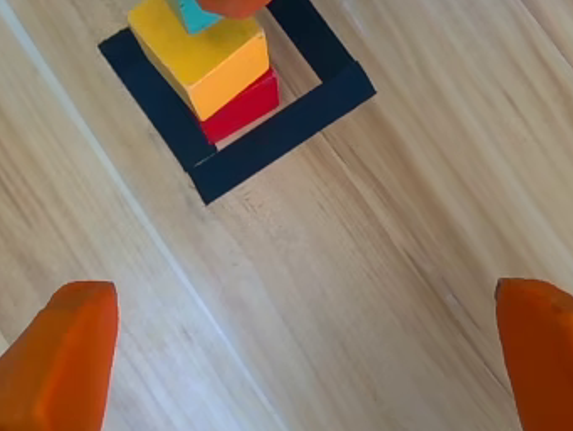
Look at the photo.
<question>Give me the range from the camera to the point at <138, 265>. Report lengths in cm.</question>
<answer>32.4 cm</answer>
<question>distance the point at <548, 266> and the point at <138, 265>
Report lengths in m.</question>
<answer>0.200 m</answer>
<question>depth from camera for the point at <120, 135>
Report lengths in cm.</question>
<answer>33.6 cm</answer>
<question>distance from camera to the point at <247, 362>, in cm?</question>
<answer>31.4 cm</answer>
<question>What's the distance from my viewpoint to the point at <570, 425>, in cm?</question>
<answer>10.8 cm</answer>
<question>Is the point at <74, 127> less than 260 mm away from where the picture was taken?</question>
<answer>Nope</answer>
